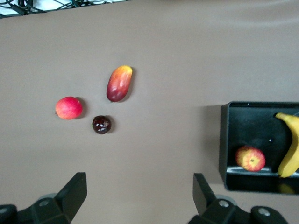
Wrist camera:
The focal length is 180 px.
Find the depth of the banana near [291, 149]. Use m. 0.527 metres
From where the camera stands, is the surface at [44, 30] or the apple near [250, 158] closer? the apple near [250, 158]
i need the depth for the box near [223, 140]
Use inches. 20.0 inches
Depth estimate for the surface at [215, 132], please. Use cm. 57.4 centimetres
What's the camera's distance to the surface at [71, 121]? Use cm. 63.0 centimetres
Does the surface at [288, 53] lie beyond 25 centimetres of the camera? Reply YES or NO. YES
